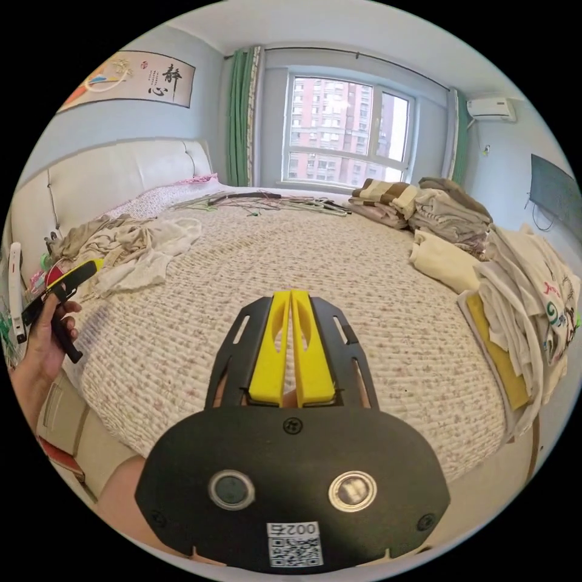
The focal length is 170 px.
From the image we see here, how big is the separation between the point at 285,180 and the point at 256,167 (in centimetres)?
56.9

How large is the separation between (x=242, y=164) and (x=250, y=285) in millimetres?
2753

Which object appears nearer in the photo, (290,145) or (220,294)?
(220,294)

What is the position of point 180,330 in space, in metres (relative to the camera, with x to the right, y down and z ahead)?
(-0.205, 0.064, 0.269)

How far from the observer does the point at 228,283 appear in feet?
1.264

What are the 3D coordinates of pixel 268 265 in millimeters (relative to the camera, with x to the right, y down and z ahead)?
(-67, -80, 453)

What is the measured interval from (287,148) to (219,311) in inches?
121.80

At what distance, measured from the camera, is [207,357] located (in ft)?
0.776

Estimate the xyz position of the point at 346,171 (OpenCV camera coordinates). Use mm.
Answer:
(909, -2107, 2382)

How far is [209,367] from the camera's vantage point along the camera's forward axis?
225mm

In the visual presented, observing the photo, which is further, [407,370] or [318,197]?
[318,197]

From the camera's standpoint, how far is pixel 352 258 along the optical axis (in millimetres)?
512

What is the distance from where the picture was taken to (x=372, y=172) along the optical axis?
7.570 feet

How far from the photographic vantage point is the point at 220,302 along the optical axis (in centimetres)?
33.3

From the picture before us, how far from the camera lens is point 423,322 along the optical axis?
0.304 m

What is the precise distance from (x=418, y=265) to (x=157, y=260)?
81.0cm

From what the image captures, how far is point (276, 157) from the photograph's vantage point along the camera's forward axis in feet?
7.273

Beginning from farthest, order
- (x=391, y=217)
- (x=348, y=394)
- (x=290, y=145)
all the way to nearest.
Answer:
(x=290, y=145), (x=391, y=217), (x=348, y=394)

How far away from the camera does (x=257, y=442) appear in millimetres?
40

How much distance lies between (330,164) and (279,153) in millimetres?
867

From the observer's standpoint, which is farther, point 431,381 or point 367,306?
point 367,306

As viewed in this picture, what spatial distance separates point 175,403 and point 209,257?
40.8 cm

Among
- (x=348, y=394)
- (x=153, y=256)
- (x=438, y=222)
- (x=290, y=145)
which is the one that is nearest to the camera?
(x=348, y=394)
